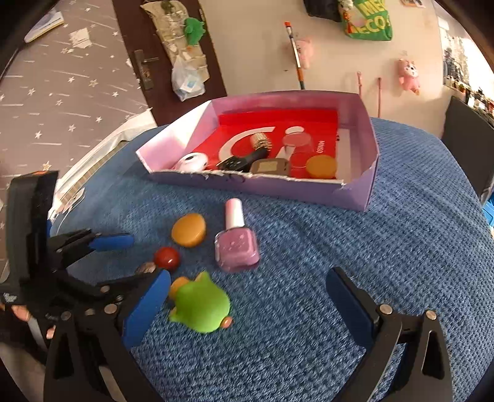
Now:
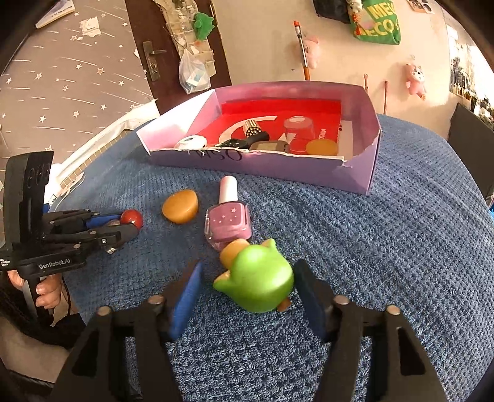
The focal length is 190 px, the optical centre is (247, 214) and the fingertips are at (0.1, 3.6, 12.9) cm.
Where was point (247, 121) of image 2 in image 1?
[246, 134]
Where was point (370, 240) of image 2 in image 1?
[368, 257]
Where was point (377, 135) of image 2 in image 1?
[375, 159]
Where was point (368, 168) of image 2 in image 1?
[366, 188]
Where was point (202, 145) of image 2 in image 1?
[203, 164]
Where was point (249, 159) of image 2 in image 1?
[252, 182]
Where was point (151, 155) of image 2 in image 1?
[153, 175]
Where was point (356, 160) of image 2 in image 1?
[355, 183]
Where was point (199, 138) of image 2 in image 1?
[199, 156]
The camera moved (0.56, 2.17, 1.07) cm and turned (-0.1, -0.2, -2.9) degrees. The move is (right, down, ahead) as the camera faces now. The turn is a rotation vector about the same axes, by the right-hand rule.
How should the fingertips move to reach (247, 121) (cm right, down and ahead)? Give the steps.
Match in image 1: (246, 134)
Lens distortion: too large to triangulate
Depth ≈ 26.5 cm
Right of the camera ≈ 0.0 cm
Down from the camera ≈ -14.2 cm
Offset = (right, down, depth) - fingertips = (0.0, -14.2, 26.5) - (0.1, 3.6, 12.9) = (-0.1, -17.8, 13.6) cm
Would the fingertips close on that exact spot? no
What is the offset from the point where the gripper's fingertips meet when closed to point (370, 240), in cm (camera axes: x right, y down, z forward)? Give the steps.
Match in image 1: (368, 257)
Lens distortion: too large to triangulate
Depth ≈ 12.5 cm
Right of the camera ≈ 9.7 cm
Down from the camera ≈ 2.0 cm
Offset = (right, down, depth) - fingertips = (9.7, 2.0, 12.5) - (0.1, 3.6, 12.9) = (9.6, -1.6, -0.4) cm
Would the fingertips close on that exact spot? no
